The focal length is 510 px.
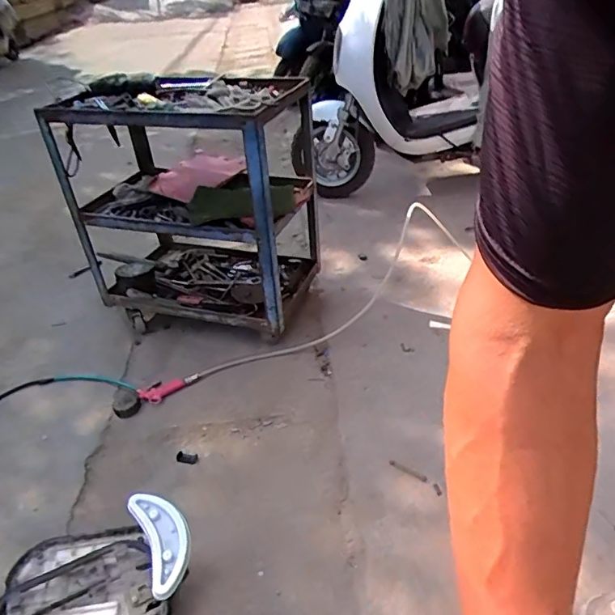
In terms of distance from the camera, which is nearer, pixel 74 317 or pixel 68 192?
pixel 68 192

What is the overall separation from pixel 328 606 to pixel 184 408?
60.3 centimetres

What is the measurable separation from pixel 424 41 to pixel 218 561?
5.940ft

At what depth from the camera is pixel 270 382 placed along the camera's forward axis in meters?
1.400

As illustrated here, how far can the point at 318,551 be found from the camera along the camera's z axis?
1024mm

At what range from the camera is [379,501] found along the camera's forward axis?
1094mm

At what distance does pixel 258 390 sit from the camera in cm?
137.3

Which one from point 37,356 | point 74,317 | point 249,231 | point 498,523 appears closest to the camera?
point 498,523

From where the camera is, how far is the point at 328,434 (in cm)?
125.2

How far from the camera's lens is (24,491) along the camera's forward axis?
114.1cm

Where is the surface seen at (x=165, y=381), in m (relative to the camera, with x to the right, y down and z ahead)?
(-0.388, 0.202, 1.386)

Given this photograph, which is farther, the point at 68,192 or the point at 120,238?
the point at 120,238

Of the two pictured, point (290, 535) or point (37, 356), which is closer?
point (290, 535)

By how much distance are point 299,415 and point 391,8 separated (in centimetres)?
143.6

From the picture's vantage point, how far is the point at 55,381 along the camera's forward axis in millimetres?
1400

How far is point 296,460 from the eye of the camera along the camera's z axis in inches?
47.37

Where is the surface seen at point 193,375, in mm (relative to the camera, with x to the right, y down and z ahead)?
(-314, 189, 1405)

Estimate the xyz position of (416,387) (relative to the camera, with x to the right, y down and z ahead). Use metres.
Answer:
(0.291, 0.213, 1.356)

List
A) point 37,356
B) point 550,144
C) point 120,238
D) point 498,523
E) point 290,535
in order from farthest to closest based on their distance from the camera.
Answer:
point 120,238
point 37,356
point 290,535
point 498,523
point 550,144

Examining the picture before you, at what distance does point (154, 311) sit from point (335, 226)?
0.829 m

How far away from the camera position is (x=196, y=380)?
1397 mm

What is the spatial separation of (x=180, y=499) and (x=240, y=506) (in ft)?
0.445

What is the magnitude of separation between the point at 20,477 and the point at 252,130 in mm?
949
